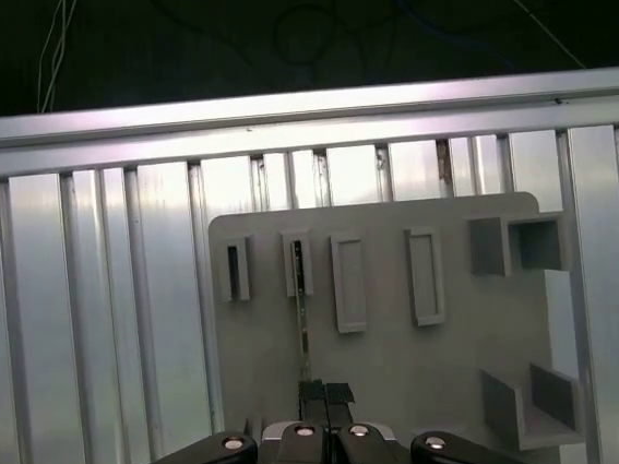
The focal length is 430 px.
How much further away from here is pixel (x=4, y=44) than pixel (x=7, y=333)? [centimetres]
79.5
What's the distance from my viewpoint to pixel (x=248, y=401)? [centimetres]
26.2
For pixel (x=229, y=23) and pixel (x=522, y=201), how much farther from the camera is the first? [centimetres]
80.8
Pixel (x=540, y=42) or pixel (x=37, y=235): which one is farther away from the camera?
pixel (x=540, y=42)
Please give distance of pixel (x=248, y=401) from pixel (x=540, y=42). [centimetres]
126.4
Find the distance between pixel (x=4, y=44) and pixel (x=522, y=201). [centimetres]
127.5
